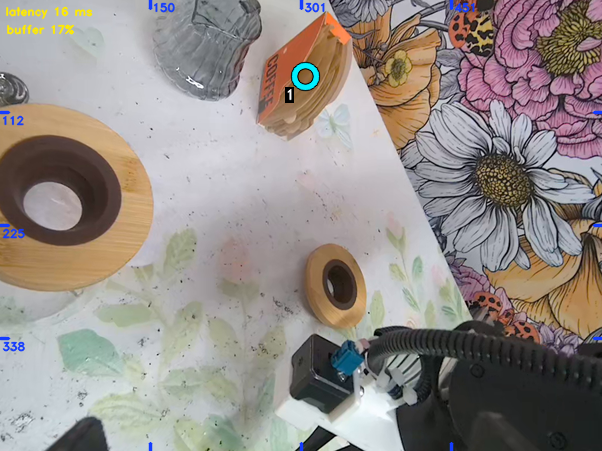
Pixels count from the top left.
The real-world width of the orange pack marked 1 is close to 100 millimeters.
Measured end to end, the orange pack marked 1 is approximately 163 millimeters.
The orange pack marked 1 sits 478 millimeters from the camera.
